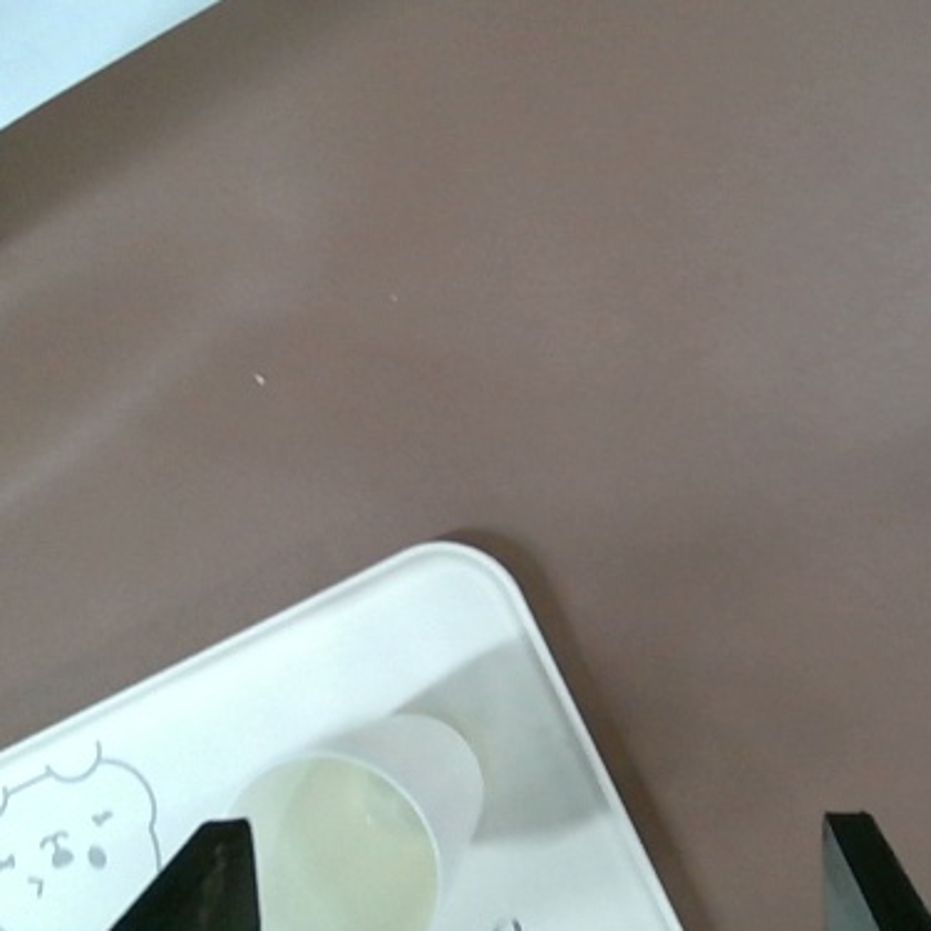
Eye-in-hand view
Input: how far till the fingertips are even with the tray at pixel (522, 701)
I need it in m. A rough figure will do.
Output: 0.20 m
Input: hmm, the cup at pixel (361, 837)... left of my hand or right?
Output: Left
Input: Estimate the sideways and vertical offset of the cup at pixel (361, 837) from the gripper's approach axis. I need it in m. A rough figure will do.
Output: Left 0.08 m; down 0.09 m
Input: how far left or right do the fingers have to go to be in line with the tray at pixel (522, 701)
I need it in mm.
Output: Left 18 mm
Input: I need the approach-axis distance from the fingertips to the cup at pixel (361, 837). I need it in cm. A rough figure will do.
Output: 18 cm
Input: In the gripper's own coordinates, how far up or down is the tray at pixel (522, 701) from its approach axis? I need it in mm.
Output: Down 49 mm
